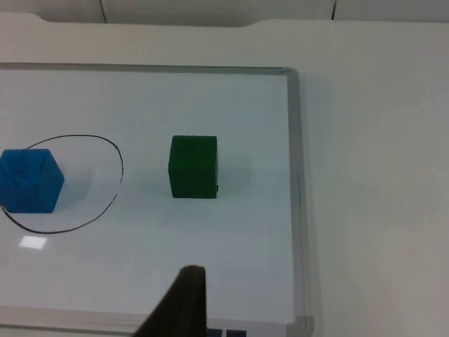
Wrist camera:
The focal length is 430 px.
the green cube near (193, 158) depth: 17.2 inches
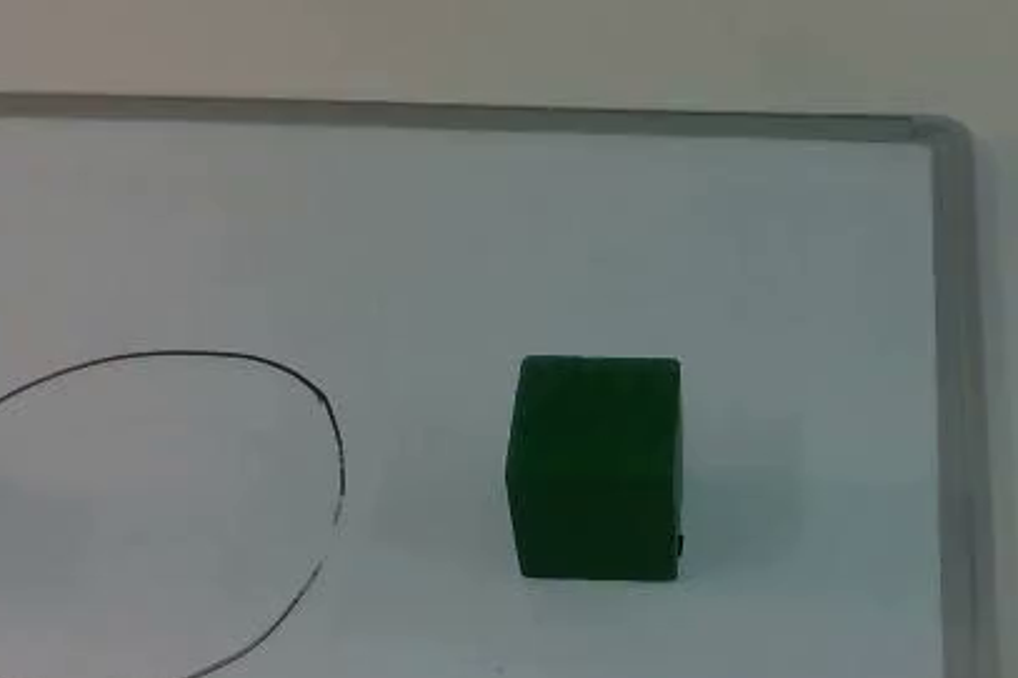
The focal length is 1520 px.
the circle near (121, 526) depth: 19.3 inches
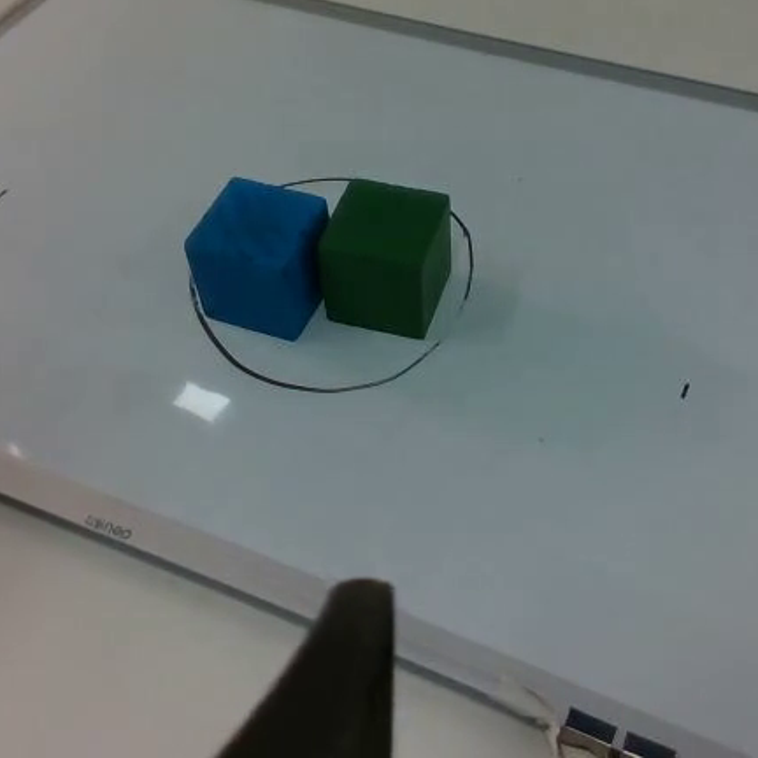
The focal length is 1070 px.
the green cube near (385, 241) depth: 18.5 inches
